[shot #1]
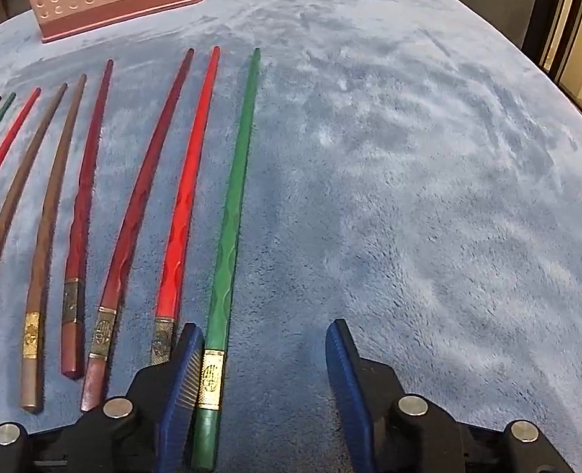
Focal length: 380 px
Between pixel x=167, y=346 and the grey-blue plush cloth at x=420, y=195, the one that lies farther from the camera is the grey-blue plush cloth at x=420, y=195.
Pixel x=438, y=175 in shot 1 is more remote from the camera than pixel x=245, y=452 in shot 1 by 2.6 in.
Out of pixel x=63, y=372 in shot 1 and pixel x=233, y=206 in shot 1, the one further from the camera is pixel x=233, y=206 in shot 1.
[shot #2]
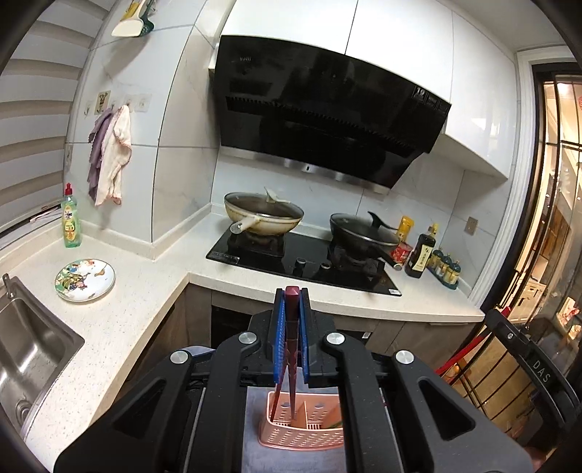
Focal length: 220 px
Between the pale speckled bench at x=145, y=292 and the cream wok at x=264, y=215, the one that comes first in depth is the pale speckled bench.
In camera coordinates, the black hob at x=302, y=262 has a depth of 31.3 in.
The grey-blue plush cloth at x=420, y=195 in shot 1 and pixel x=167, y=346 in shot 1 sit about 4.7 in from each other.
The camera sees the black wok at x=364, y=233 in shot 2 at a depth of 32.4 in.
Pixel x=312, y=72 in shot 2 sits 24.0 in from the camera.
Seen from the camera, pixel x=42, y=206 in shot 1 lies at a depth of 6.4 in.
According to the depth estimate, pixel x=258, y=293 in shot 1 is 5.3 in from the camera.
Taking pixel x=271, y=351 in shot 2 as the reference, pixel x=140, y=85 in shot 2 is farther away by 14.3 in.
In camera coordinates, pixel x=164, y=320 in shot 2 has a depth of 19.4 in.
